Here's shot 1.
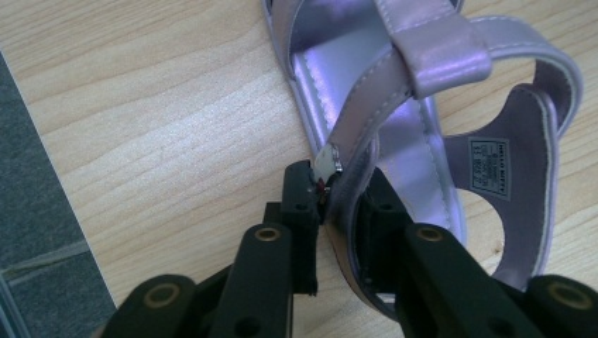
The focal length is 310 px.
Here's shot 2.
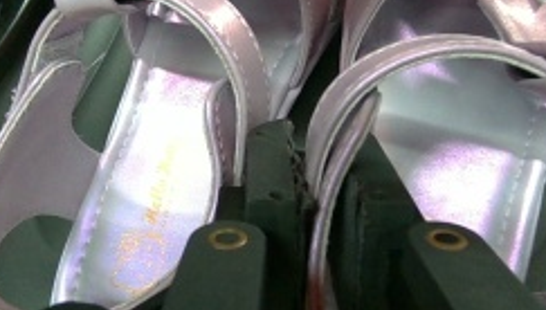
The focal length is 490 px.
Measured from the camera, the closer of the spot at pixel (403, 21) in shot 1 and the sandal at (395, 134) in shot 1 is the spot at pixel (403, 21) in shot 1.
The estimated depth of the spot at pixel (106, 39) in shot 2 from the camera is 0.195m.
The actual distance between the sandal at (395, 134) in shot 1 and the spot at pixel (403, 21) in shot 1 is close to 0.050m.
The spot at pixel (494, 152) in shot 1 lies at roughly 0.085m from the camera.
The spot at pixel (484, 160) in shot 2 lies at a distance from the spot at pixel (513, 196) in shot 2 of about 0.010m.
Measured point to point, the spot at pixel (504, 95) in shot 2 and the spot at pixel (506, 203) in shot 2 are 0.023m apart.
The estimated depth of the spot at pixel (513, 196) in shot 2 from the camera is 0.107m.
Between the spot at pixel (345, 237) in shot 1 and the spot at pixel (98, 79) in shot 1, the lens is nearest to the spot at pixel (345, 237) in shot 1.
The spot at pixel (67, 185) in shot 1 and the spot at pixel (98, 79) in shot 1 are 0.048m apart.
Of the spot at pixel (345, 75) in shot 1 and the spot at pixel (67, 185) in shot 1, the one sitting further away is the spot at pixel (67, 185) in shot 1.
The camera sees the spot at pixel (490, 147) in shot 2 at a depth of 0.108m.
